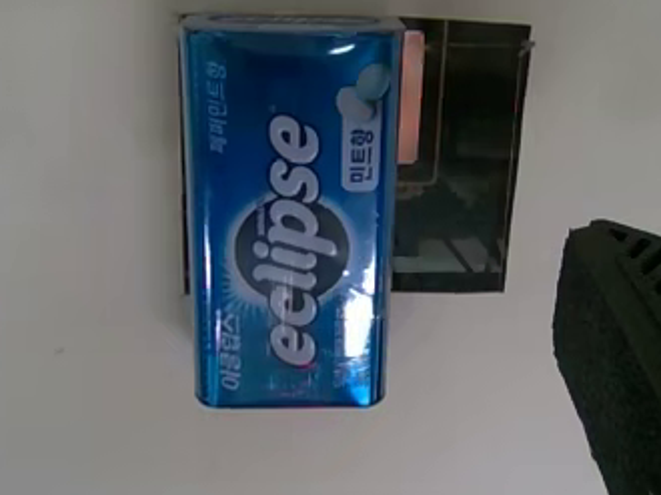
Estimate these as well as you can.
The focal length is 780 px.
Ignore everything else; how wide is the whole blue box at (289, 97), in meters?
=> 0.037
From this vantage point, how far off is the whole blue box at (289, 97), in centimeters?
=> 13.4
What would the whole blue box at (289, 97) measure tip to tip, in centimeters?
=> 7.4
